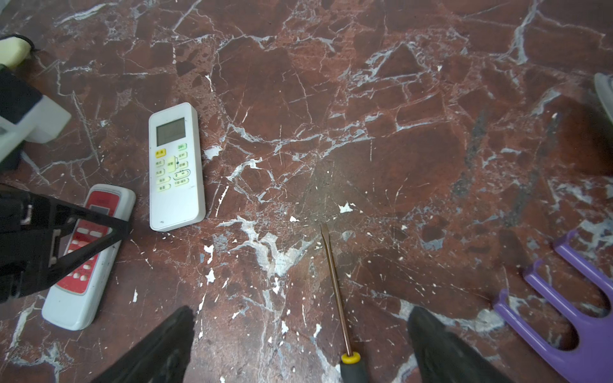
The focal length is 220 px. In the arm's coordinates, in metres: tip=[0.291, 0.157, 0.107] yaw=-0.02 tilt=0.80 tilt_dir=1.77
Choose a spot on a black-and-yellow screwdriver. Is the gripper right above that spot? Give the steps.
Black-and-yellow screwdriver: at (352, 363)
Going straight down, the gripper lands at: (320, 291)
Gap right in the picture ~ 0.023 m
Gap up in the picture ~ -0.044 m
Picture right, in the arm's axes = (cos(yaw), sin(yaw)) = (cos(-0.02), sin(-0.02)) = (1.000, -0.020)
Picture up, in the arm's axes = (-sin(yaw), cos(yaw)) = (0.020, 1.000)
Move = gap right * picture right + gap up * picture up = 0.023 * (1.000, -0.020) + (-0.044) * (0.020, 1.000) = (0.022, -0.044) m
Target = tip + move = (0.291, 0.157) + (0.022, -0.044) = (0.313, 0.113) m
Distance to move = sqrt(0.022**2 + (-0.044)**2) = 0.049 m
Lined up (within 0.02 m)? 0.049 >= 0.02, so no
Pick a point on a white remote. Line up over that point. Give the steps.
White remote: at (177, 208)
Going straight down, the gripper lands at: (320, 291)
Gap right in the picture ~ -0.136 m
Gap up in the picture ~ 0.071 m
Picture right, in the arm's axes = (cos(yaw), sin(yaw)) = (cos(-0.02), sin(-0.02)) = (1.000, -0.020)
Picture up, in the arm's axes = (-sin(yaw), cos(yaw)) = (0.020, 1.000)
Move = gap right * picture right + gap up * picture up = -0.136 * (1.000, -0.020) + 0.071 * (0.020, 1.000) = (-0.135, 0.074) m
Target = tip + move = (0.291, 0.157) + (-0.135, 0.074) = (0.156, 0.231) m
Distance to move = sqrt((-0.135)**2 + 0.074**2) = 0.154 m
Lined up to begin with (within 0.02 m)? 0.154 >= 0.02, so no
